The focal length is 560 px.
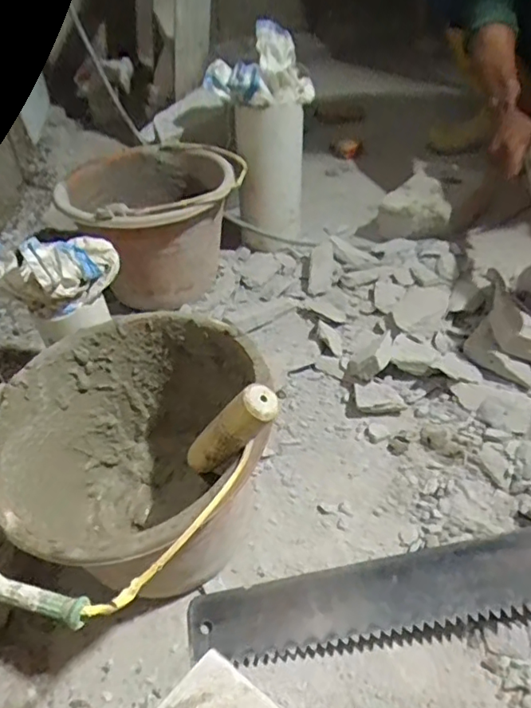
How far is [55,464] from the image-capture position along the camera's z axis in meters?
0.60

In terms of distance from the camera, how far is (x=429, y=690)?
49.5cm

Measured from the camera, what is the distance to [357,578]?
0.55 m

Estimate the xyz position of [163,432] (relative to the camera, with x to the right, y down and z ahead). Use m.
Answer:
(-0.126, 0.098, 0.690)

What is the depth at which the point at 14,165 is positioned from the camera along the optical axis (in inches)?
50.85

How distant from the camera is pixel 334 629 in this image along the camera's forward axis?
528 mm

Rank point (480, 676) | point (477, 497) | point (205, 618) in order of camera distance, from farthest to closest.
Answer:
point (477, 497), point (205, 618), point (480, 676)

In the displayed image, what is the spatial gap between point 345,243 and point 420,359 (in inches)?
14.12

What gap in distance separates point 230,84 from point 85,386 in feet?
1.88

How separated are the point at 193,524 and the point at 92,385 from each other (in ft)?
0.89

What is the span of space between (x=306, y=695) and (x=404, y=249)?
73.5 centimetres

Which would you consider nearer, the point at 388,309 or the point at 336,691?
the point at 336,691

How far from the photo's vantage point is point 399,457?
0.68 m

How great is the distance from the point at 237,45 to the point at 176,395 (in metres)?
0.61

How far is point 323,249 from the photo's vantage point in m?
1.00

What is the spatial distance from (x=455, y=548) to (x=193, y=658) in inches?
10.90

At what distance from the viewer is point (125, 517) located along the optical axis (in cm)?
65.0

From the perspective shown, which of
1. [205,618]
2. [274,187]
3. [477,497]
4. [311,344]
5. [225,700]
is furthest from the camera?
[274,187]

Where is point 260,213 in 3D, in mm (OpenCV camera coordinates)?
(-10, -260, 1028)

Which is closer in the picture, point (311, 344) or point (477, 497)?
point (477, 497)

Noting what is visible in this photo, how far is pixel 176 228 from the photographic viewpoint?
0.84 metres

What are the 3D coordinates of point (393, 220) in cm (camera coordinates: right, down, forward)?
(23.5, -24.6, 102.2)

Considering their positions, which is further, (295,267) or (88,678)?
(295,267)
